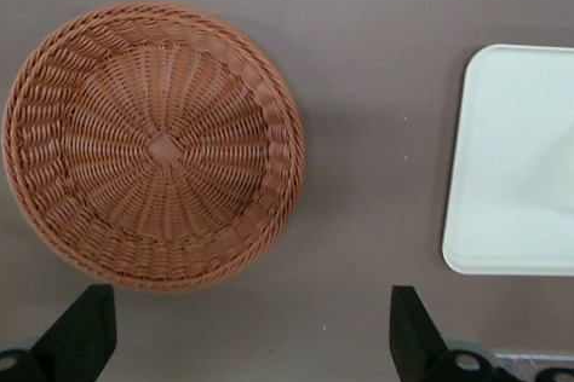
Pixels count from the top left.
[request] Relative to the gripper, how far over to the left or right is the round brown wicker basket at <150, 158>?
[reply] 137 millimeters to the left
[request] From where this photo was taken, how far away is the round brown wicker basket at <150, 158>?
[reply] 503 millimeters
